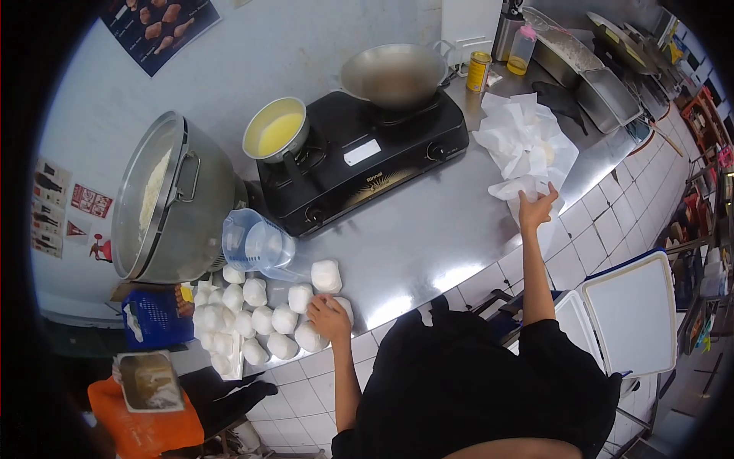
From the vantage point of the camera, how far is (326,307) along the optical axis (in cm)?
52.4

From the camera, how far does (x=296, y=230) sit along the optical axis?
59.7cm

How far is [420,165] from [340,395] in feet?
1.899

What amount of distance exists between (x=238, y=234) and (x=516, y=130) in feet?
2.806

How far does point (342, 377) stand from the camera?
1.332 ft

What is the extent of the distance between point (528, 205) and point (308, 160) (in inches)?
22.15

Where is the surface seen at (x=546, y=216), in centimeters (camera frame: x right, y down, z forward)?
(37.0, -2.7, 46.5)

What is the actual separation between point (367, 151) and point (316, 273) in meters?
0.328

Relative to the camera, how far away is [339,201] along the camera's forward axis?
57.4 cm

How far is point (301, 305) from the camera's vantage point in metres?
0.544

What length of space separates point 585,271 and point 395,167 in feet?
4.873

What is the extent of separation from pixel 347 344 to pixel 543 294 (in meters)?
0.417

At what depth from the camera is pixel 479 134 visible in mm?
596

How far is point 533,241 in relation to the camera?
430 millimetres

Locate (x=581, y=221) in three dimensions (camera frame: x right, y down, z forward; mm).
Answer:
(1336, -46, 1233)

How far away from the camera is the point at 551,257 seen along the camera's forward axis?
4.142 feet

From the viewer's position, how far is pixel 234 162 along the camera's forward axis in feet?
2.591

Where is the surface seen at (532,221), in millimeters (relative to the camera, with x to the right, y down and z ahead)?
(311, -14, 446)
